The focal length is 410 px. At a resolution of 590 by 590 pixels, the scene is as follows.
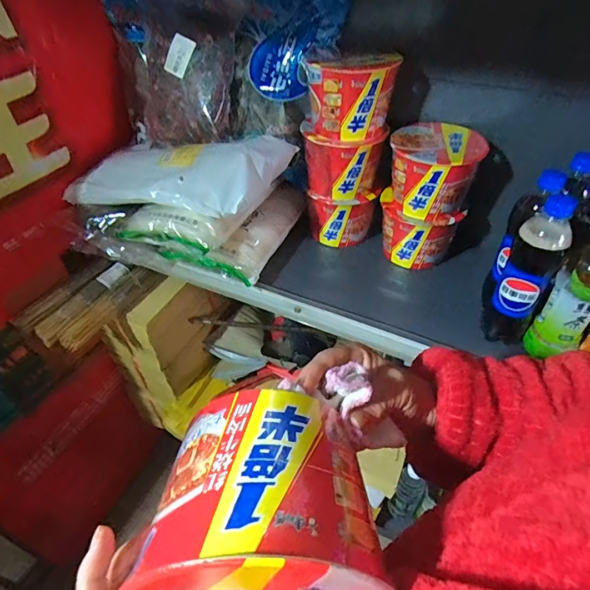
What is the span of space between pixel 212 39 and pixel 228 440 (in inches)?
27.74

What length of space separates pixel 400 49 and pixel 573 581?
0.742m

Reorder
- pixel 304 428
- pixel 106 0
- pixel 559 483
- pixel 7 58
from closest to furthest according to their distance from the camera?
pixel 559 483
pixel 304 428
pixel 7 58
pixel 106 0

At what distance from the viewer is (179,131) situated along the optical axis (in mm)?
753

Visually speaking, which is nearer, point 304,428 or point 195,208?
point 304,428

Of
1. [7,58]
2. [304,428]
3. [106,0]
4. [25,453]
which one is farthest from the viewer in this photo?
[25,453]

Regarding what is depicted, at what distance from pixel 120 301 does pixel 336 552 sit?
2.437 feet

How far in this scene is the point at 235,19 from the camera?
0.727 m

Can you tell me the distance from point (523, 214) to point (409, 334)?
0.753 feet

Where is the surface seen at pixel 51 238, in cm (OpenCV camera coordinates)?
(-46.6, -10.8, 79.4)

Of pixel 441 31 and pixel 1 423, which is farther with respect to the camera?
pixel 1 423

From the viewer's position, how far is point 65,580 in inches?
40.25

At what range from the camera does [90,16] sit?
77.3 centimetres

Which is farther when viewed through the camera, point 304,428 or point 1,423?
point 1,423

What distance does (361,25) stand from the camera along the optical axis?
27.01 inches

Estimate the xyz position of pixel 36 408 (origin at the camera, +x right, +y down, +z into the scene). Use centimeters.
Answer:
(-56.9, 25.0, 91.4)

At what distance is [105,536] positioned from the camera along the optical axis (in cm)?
23.2

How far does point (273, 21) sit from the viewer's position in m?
0.717

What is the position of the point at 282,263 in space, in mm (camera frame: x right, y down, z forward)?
(-22, -56, 734)

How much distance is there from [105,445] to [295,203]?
79.8 centimetres

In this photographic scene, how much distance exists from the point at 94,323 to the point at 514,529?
0.772 m

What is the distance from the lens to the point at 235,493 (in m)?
0.202

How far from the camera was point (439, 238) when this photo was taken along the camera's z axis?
2.283ft
